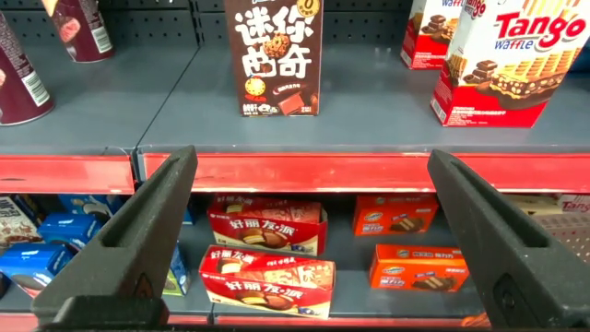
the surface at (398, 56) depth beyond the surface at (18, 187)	0.149 metres
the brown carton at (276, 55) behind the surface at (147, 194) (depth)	0.193 metres
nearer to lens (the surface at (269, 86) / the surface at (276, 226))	the surface at (269, 86)
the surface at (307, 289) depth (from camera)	0.500 metres
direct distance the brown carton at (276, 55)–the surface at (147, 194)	0.225 metres
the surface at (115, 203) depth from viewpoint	0.622 metres
